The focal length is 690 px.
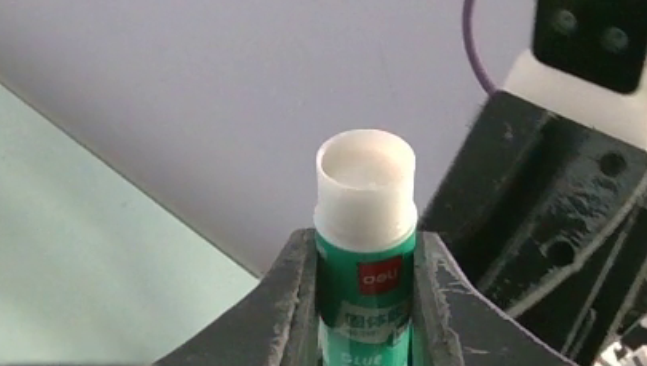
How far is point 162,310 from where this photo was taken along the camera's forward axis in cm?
72.8

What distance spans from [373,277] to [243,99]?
0.742 metres

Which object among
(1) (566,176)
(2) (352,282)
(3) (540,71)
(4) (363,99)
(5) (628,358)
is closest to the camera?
(2) (352,282)

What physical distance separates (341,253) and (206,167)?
787mm

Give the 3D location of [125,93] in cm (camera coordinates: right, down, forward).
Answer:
(-25.0, -11.4, 89.4)

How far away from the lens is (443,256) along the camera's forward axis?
0.127m

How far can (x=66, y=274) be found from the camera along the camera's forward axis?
2.257 ft

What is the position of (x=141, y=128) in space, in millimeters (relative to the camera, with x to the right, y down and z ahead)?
(-233, -71, 907)

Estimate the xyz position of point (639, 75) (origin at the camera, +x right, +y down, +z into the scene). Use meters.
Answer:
(0.103, -0.035, 0.214)

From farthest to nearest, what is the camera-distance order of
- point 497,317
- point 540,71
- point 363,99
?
point 363,99
point 540,71
point 497,317

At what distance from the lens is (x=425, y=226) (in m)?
0.213

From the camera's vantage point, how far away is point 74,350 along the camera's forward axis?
0.628 meters

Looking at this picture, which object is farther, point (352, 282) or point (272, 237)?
point (272, 237)

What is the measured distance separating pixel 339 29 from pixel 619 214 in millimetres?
642

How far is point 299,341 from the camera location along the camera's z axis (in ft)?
0.318

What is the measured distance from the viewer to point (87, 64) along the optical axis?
89.1cm

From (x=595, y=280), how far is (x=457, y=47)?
0.610m

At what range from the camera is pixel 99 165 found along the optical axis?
85.0cm

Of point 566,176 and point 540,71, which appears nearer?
point 566,176

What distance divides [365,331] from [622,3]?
13.4cm

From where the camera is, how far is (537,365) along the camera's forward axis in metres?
0.079

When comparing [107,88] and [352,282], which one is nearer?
[352,282]

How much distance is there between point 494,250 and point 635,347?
1.007 m
